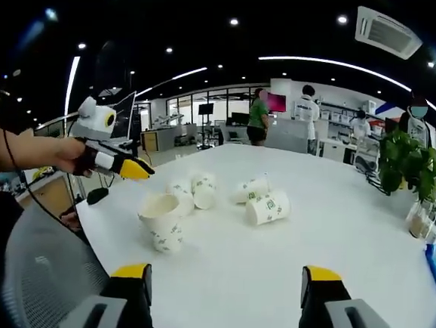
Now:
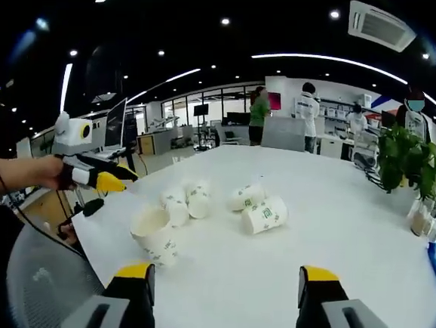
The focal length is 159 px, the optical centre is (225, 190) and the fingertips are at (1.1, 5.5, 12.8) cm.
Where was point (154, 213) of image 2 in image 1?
[160, 200]
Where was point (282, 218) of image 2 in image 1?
[285, 211]
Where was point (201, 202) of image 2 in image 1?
[207, 193]
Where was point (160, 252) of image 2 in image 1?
[166, 235]
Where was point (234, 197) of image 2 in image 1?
[239, 190]
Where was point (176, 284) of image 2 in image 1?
[180, 272]
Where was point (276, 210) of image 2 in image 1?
[279, 202]
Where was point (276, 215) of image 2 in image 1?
[279, 208]
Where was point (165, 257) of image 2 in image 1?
[171, 242]
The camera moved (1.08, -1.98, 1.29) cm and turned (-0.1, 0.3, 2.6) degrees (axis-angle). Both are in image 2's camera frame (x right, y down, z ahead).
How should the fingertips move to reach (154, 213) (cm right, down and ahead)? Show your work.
Match in image 1: (160, 200)
Lens distortion: too large to triangulate
Estimated depth ≈ 24.7 cm
Right of the camera ≈ -12.0 cm
Down from the camera ≈ 3.8 cm
From the fingertips = (right, down, depth) − fingertips = (-12.0, 3.8, 24.7) − (1.1, 5.5, 12.8) = (-13.1, -1.7, 11.9) cm
Between the fingers? no
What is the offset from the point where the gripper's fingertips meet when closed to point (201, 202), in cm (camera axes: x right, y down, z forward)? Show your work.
Match in image 1: (207, 193)
Lens distortion: small
Without the rotation = (207, 193) rotated by (0.1, -0.3, -2.6) degrees = (206, 194)
Disparity in y = 194 − 202 = -8 px, too small to triangulate
Estimated depth ≈ 36.6 cm
Right of the camera = (x − centre x) × depth ÷ focal length = (201 − 225) × 36.6 ÷ 159 = -5.5 cm
Down from the camera = (y − centre y) × depth ÷ focal length = (202 − 190) × 36.6 ÷ 159 = 2.8 cm
From the fingertips = (right, down, depth) − fingertips = (-5.5, 2.8, 36.6) − (1.1, 5.5, 12.8) = (-6.6, -2.7, 23.8) cm
Between the fingers? no
